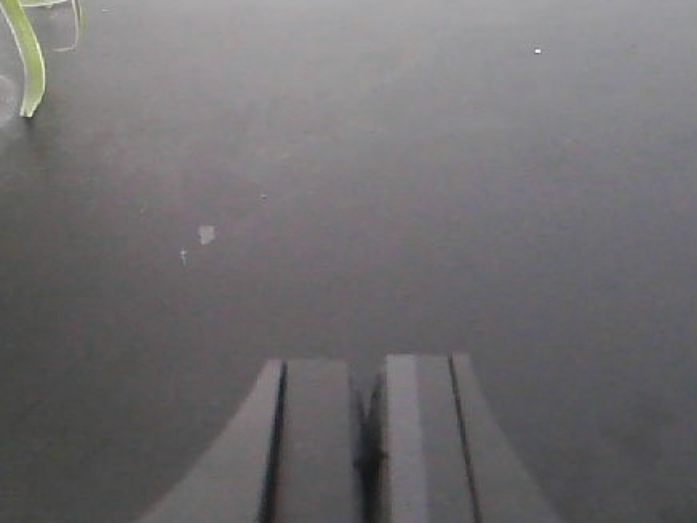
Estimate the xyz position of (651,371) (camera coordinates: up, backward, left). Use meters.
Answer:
(-0.041, -0.297, -0.113)

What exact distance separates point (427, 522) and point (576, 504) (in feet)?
0.61

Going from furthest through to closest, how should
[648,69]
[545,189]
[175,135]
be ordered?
1. [648,69]
2. [175,135]
3. [545,189]

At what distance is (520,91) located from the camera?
0.48m

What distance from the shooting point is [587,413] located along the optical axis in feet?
0.92

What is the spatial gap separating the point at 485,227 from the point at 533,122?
108 millimetres

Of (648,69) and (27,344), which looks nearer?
(27,344)

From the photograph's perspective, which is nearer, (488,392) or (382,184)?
(488,392)

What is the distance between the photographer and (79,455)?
0.28 meters

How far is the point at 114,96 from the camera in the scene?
49.7 centimetres

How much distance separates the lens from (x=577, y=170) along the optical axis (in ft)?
1.34

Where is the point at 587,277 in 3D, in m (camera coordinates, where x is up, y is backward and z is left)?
(-0.007, -0.342, -0.104)

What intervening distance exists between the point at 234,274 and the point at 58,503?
0.12 m

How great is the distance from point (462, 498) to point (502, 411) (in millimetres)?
203

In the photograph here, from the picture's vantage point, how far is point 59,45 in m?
0.56

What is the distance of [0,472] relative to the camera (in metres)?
0.27

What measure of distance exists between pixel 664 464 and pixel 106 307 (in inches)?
8.81

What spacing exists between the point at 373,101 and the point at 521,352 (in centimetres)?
22.4

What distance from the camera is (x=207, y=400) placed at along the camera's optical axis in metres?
0.30

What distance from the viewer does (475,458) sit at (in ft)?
0.30

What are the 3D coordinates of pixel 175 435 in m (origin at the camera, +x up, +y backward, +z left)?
(-0.061, -0.283, 0.060)

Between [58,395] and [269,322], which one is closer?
[58,395]

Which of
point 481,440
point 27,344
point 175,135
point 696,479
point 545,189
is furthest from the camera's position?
point 175,135
